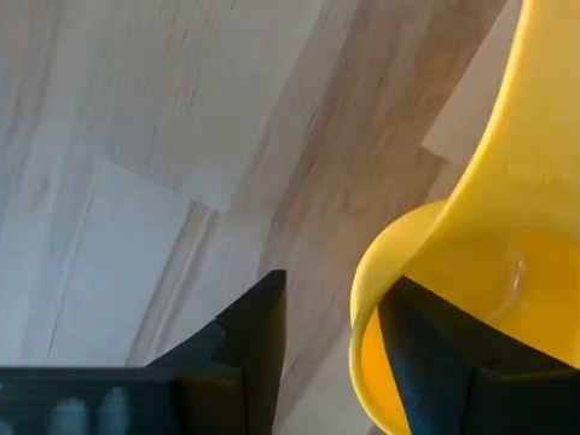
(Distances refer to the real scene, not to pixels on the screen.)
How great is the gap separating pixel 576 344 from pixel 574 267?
0.023 meters

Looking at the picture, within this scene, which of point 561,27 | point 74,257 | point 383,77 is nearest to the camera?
point 561,27

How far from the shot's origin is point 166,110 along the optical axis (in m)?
0.119

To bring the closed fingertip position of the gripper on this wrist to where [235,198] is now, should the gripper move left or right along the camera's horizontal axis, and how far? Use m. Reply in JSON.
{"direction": "left", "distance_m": 0.031}

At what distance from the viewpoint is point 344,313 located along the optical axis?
13.9 centimetres

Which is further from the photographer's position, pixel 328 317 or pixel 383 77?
pixel 328 317

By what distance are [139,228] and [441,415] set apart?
10.5cm

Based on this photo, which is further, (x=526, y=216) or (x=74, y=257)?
(x=74, y=257)

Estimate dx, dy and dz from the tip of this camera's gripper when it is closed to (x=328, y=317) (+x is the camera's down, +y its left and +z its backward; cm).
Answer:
(1.6, 0.0, -3.1)

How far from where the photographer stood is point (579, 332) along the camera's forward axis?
0.108 metres

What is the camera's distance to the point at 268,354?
0.074 m

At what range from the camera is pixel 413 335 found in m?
0.080

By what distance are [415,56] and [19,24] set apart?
0.113 meters

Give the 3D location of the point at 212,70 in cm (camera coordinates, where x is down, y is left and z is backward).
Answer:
(-4.3, 2.3, -11.5)

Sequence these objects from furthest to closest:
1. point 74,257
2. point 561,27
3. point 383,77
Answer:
1. point 74,257
2. point 383,77
3. point 561,27

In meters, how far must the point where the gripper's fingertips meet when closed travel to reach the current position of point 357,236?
0.026

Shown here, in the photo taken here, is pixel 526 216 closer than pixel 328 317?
Yes

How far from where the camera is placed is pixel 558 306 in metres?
0.111

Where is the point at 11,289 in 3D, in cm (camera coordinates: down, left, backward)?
(2.6, 10.1, -14.3)

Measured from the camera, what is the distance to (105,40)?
0.113 meters

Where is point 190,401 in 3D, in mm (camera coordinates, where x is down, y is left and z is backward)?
(17, 9, -36)

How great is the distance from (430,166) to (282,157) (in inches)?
1.82

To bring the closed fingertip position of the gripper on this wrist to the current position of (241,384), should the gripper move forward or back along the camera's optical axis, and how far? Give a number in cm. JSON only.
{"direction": "back", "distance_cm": 5.5}

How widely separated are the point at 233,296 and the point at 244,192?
0.127ft

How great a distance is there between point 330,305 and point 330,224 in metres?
0.031

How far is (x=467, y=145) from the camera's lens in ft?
0.386

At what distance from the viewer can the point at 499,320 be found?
0.122 m
